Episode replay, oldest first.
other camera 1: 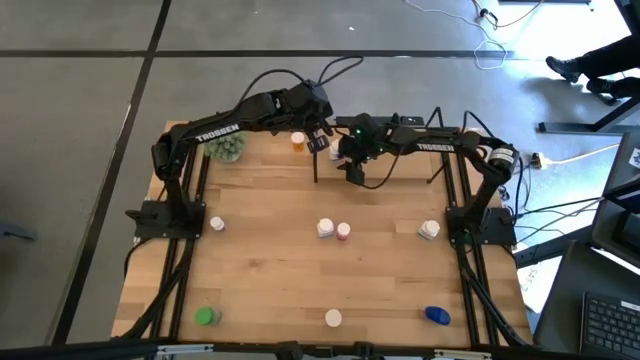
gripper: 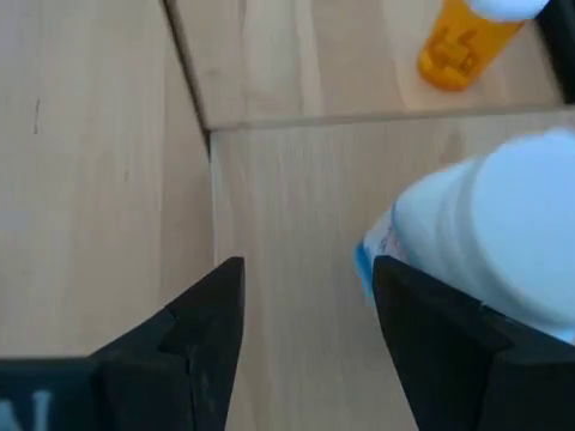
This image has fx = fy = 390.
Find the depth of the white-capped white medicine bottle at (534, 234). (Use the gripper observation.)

76 mm.

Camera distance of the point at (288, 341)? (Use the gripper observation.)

135 mm.

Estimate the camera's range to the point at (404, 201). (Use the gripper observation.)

108 mm.

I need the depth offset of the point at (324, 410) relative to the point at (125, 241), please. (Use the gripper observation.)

-65 mm.

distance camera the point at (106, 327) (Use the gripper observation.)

178 mm.

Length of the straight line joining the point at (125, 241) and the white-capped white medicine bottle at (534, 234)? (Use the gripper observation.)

175 mm.

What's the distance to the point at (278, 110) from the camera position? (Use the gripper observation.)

222 mm.

